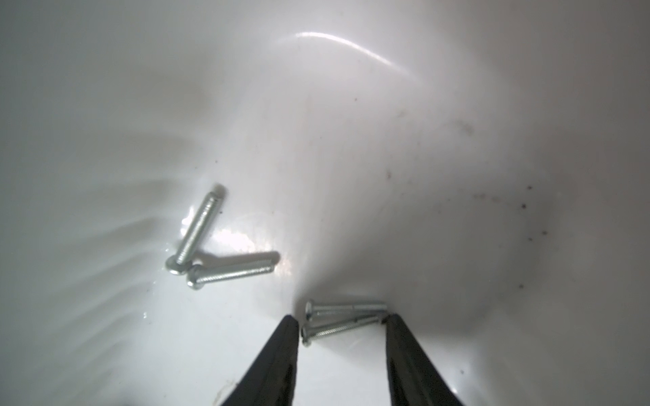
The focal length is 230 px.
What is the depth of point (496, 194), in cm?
8.3
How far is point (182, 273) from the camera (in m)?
0.094
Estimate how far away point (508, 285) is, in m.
0.091
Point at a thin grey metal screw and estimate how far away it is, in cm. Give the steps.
Pixel: (179, 263)
Endpoints: (172, 273), (219, 196)
Size in the image = sqrt((219 - 172)^2 + (273 - 196)^2) = 90 px
True size ≈ 3.7 cm
Depth = focal length * true size / size in the image = 230 * 3.7 / 90 = 9.5 cm
